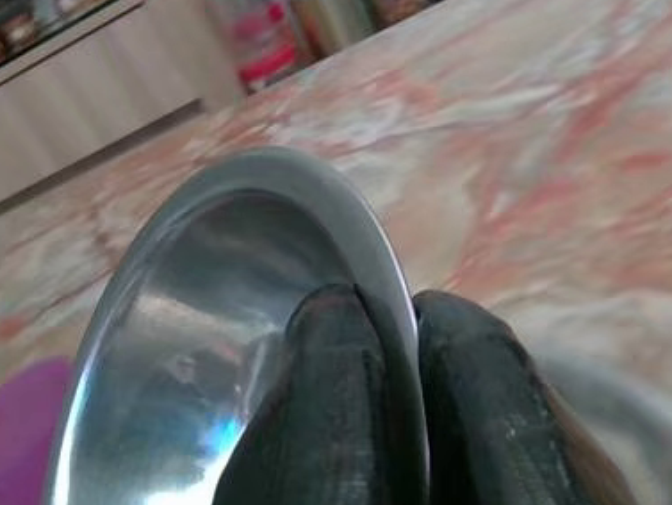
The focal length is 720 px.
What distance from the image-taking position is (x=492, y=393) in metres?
0.070

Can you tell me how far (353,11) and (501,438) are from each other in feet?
3.982

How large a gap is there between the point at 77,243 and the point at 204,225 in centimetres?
62.5

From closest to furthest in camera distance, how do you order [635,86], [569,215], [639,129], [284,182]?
[284,182]
[569,215]
[639,129]
[635,86]

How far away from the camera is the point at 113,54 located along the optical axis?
986 millimetres

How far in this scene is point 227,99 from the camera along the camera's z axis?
3.690 feet

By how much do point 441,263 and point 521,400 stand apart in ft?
1.115

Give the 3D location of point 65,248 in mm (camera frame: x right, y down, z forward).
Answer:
(-279, -3, 741)

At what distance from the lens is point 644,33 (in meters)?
0.532

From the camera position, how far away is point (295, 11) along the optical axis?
1232 mm

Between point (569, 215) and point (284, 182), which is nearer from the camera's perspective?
point (284, 182)

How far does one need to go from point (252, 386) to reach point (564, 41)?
50.2 cm

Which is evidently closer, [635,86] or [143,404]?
[143,404]

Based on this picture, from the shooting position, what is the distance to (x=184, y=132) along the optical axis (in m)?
0.881

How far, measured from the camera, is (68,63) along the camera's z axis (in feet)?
3.251

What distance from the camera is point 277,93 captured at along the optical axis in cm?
83.6

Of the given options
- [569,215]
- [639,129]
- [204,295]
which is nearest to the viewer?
[204,295]

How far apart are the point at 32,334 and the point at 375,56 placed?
0.453m

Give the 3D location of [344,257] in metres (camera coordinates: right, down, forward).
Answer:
(0.001, 0.001, 0.103)

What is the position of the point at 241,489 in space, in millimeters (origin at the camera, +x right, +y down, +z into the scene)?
(-8, 21, 64)

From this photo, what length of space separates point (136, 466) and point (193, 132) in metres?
0.725

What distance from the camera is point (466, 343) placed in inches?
3.07
